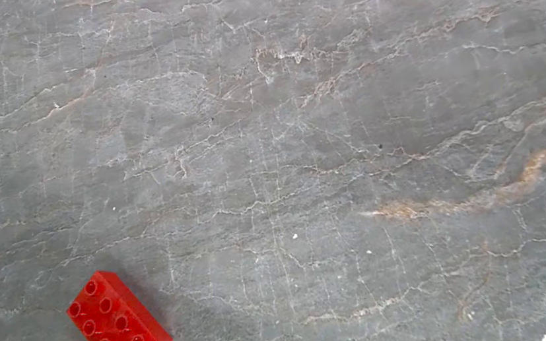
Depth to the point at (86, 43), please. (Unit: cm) 37.8
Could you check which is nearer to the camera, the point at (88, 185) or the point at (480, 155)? point at (480, 155)
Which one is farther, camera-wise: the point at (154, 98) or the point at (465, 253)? point at (154, 98)
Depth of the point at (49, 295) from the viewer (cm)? 32.4
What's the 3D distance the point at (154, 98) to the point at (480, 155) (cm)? 23.4
